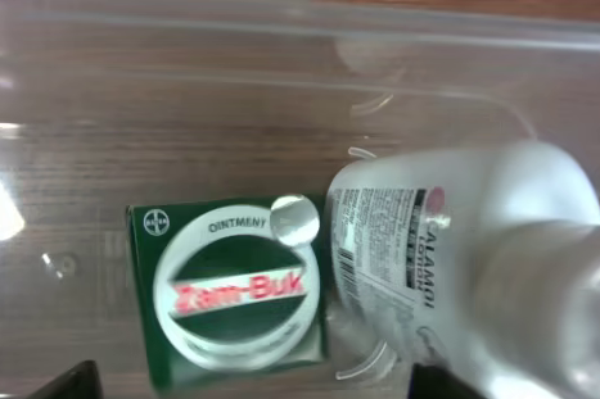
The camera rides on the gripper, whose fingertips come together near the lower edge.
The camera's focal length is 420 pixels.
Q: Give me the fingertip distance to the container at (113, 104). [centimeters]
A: 12.5
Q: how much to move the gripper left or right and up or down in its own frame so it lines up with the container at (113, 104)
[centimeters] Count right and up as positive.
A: (-6.1, 4.8)
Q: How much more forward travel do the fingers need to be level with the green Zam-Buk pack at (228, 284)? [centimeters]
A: 5.4
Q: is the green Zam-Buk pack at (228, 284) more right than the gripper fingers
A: No.
